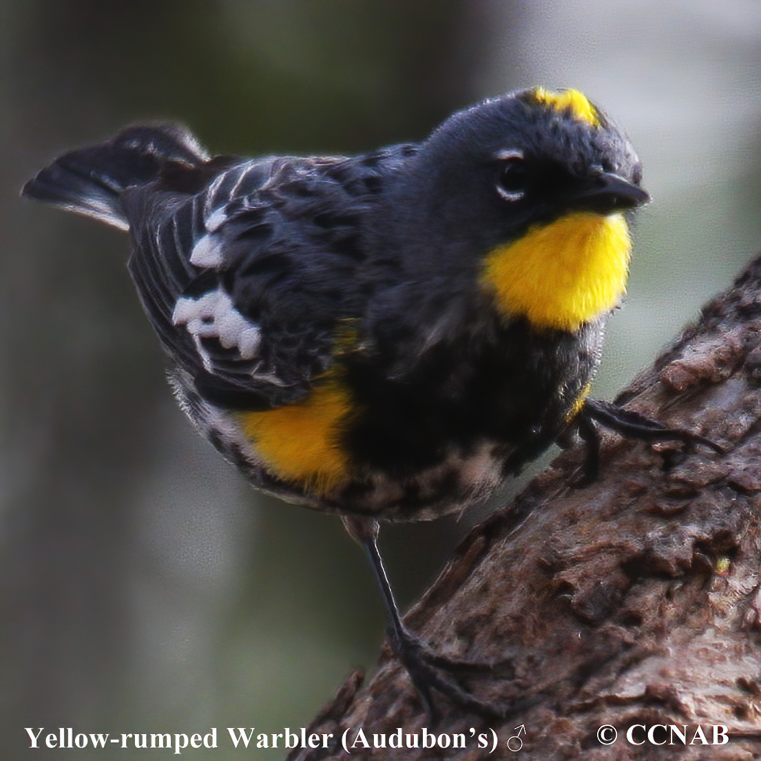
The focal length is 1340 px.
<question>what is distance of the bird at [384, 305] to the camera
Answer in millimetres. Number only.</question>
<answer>180</answer>
